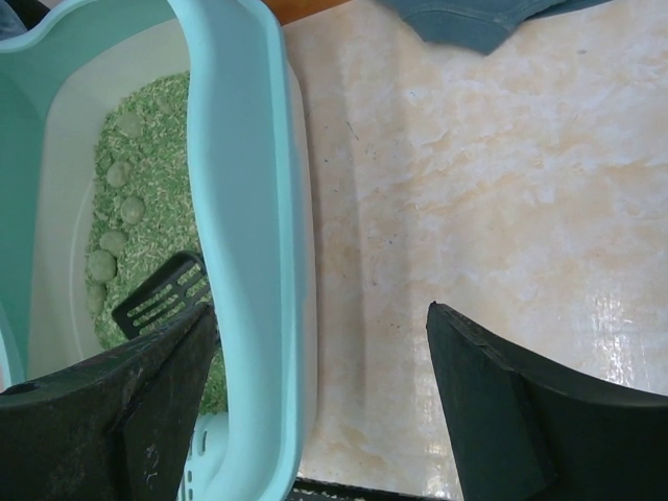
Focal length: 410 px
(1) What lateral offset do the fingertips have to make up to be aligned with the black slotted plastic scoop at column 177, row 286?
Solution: Left by 16.2 cm
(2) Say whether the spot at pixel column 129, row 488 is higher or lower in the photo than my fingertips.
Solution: Lower
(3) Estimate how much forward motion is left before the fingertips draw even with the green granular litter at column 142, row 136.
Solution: Approximately 35.0 cm
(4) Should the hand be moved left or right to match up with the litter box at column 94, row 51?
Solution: Left
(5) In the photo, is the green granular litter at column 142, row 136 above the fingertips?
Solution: Yes
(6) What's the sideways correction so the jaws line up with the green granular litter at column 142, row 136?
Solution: Left by 22.9 cm
